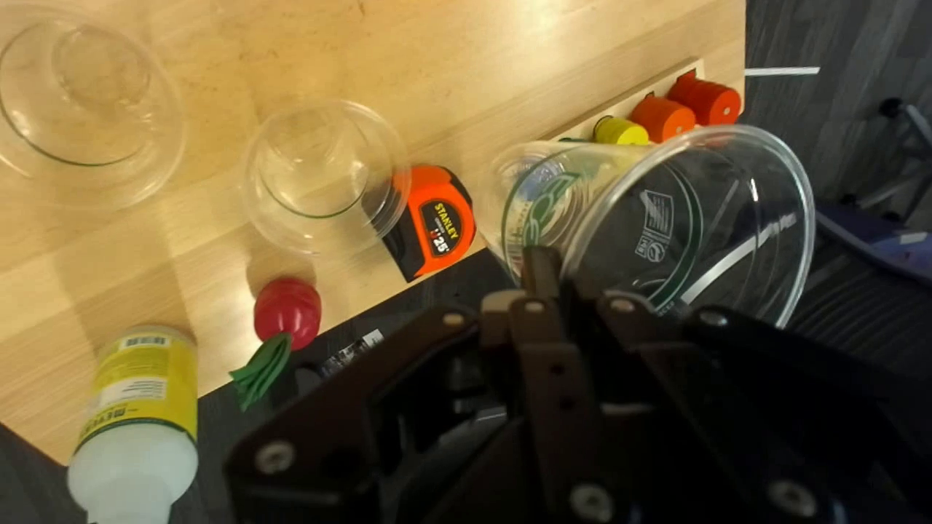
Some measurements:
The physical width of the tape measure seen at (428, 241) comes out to 6 centimeters.
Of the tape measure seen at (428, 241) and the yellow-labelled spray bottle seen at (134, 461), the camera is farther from the tape measure.
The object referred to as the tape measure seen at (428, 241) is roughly 9 centimeters long.
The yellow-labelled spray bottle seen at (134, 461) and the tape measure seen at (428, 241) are 23 centimeters apart.
